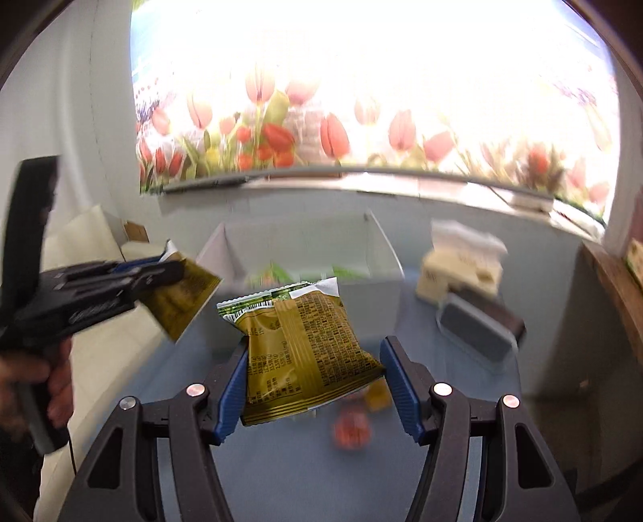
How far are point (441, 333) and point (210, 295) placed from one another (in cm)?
32.8

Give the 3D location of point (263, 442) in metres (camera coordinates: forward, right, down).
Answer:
(0.237, -0.062, 0.192)

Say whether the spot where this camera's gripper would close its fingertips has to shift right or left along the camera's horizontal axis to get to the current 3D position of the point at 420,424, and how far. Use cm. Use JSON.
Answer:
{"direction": "right", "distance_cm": 3.1}

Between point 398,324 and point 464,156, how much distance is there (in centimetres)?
36.6

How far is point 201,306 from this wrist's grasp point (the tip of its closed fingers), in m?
0.120

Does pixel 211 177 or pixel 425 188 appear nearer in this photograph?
pixel 425 188

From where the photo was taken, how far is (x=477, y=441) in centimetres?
19.7

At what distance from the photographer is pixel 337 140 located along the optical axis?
0.463m

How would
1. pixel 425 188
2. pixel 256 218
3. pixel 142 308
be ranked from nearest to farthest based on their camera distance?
pixel 425 188 < pixel 256 218 < pixel 142 308

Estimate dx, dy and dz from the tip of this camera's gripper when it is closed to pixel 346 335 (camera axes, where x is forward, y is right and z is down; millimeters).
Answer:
(-21, 12, -11)

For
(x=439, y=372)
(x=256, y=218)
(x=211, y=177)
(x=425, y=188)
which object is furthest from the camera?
(x=256, y=218)

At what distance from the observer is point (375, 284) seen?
0.937 ft

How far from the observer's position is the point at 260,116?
1.534 ft

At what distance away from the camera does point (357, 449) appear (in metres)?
0.223

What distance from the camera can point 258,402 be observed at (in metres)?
0.091

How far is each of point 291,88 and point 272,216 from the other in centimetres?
35.0

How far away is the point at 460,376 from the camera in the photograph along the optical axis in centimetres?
27.7

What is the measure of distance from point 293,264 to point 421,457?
40.8 cm

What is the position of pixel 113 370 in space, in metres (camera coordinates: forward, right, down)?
(0.584, -0.693, 0.316)

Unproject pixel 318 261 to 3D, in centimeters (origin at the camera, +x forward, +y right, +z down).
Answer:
(49.7, 0.3, -3.3)

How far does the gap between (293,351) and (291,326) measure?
12 millimetres

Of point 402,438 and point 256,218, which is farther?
point 256,218

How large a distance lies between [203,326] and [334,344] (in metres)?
0.276

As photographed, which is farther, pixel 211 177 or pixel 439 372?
pixel 211 177

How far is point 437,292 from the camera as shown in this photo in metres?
0.377

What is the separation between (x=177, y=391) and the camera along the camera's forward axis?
291 mm

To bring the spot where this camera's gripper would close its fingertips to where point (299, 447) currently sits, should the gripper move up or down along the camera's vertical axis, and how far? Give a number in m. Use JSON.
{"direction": "down", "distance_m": 0.156}
